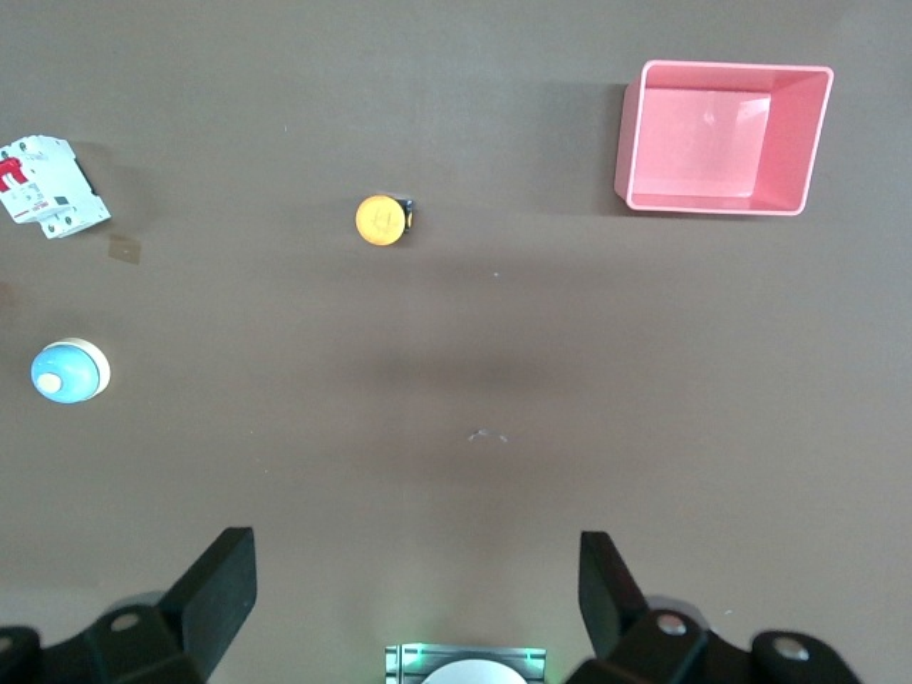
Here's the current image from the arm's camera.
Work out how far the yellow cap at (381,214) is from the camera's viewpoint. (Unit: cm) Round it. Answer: 43 centimeters.
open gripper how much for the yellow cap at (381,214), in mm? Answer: 40 millimeters.
